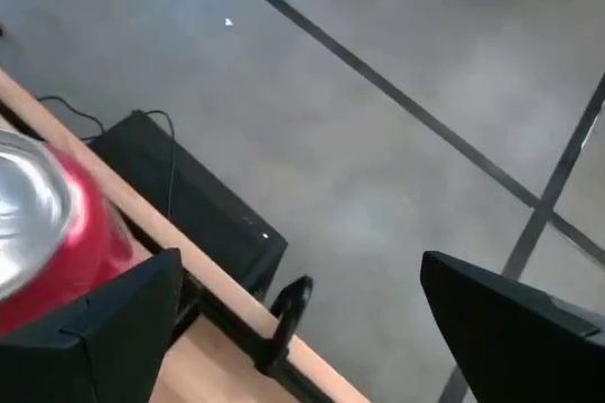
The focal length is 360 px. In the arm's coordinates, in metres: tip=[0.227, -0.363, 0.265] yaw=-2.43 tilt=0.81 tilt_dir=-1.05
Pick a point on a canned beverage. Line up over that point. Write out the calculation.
Canned beverage: pixel (21, 241)
Going straight down, the gripper lands at: (235, 334)
Gap right in the picture ≈ -0.080 m
Gap up in the picture ≈ 0.002 m
Picture right, in the arm's axes = (cos(yaw), sin(yaw)) = (cos(-2.43), sin(-2.43)) = (-0.757, -0.653)
Picture up, in the arm's axes = (-sin(yaw), cos(yaw)) = (0.653, -0.757)
Move = gap right · picture right + gap up · picture up = -0.080 · (-0.757, -0.653) + 0.002 · (0.653, -0.757) = (0.062, 0.051) m
Goal = tip + move = (0.227, -0.363) + (0.062, 0.051) = (0.289, -0.312) m
Distance to move = √(0.062² + 0.051²) = 0.080 m
Lined up before moving (within 0.02 m)? 0.080 ≥ 0.02, so no
